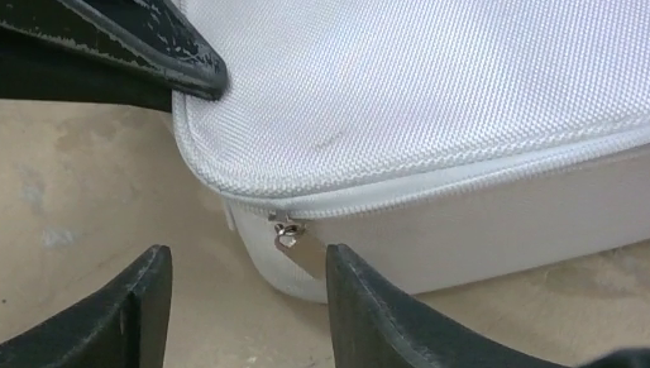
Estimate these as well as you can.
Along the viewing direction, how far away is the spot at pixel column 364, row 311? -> 0.099 m
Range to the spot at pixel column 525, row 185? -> 0.183 m
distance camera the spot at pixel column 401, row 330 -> 0.089 m
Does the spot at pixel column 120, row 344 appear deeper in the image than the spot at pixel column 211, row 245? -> No
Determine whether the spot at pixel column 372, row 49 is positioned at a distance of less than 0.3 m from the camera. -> Yes
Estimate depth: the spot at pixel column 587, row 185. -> 0.193 m
